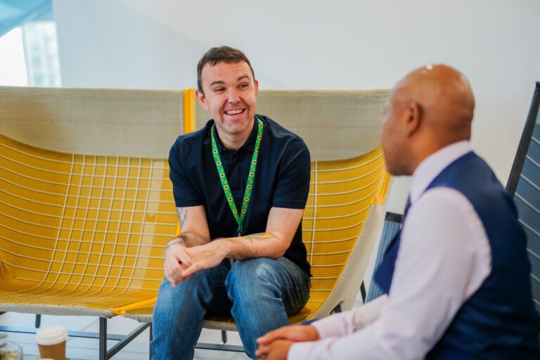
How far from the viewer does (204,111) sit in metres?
2.35

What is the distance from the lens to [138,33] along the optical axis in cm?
299

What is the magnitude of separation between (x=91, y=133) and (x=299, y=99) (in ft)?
3.12

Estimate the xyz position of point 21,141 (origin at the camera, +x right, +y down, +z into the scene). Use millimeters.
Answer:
(-1108, -171, 2508)

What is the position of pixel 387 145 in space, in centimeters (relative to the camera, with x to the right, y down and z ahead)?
(22, -7, 106)

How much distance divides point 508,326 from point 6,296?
5.74ft

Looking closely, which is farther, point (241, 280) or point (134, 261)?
point (134, 261)

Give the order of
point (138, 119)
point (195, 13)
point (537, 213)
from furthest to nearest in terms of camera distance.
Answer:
1. point (195, 13)
2. point (138, 119)
3. point (537, 213)

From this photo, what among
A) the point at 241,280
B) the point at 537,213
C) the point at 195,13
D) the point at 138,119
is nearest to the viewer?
the point at 241,280

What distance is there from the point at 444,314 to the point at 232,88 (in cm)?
112

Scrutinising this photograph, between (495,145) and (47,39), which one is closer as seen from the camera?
(495,145)

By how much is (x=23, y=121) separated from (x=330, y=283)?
153cm

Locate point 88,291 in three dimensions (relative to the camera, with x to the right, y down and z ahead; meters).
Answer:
(-0.72, 0.44, 2.24)

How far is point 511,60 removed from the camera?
2604mm

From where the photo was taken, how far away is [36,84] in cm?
329

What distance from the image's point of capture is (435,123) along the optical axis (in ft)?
3.27

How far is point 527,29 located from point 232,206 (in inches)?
66.0

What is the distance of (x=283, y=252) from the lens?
174 centimetres

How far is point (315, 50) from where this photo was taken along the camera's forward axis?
2.80 metres

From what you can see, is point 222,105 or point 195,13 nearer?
point 222,105

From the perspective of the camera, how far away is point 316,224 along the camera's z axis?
228cm

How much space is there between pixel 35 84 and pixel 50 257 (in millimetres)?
1340

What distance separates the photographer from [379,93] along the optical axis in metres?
2.24
